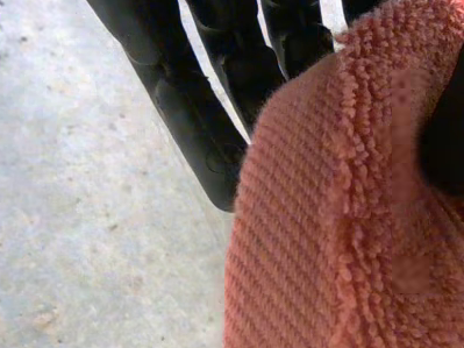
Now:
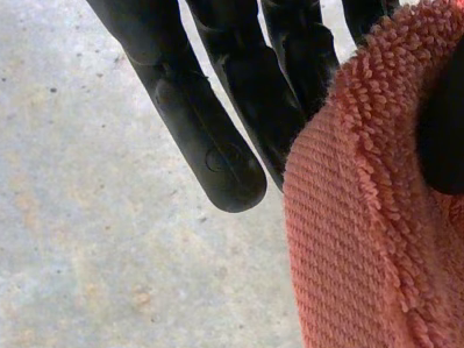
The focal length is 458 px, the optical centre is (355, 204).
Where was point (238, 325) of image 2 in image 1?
[160, 337]
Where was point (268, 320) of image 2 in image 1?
[192, 329]
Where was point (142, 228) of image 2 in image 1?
[41, 242]
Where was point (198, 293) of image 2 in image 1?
[111, 307]
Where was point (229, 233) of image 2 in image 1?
[143, 240]
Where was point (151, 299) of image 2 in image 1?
[57, 318]
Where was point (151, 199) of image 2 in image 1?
[50, 209]
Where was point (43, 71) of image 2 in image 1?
out of view
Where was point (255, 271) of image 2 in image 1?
[174, 278]
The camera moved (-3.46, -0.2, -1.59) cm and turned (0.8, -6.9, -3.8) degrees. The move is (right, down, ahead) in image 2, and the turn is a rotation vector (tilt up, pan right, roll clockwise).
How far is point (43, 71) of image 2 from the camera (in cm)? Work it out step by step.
In image 1: out of view, so can't triangulate
Depth by eye: about 67.0 cm
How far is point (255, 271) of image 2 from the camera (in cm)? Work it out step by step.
In image 1: (174, 278)
Lens distortion: small
Without the rotation = (174, 278) rotated by (-0.8, 6.9, 3.8) degrees = (230, 272)
Shift in x = 230 - 255 = -25 px
Pixels from centre = 230 - 355 = -125 px
Depth = (focal length * move right - pixels from centre * move ahead) / shift = (458 * (-3.46) - (-125) * (-1.59)) / (-25) = (-1584.68 - 198.75) / (-25) = -1783.43 / (-25) = 71.3 cm
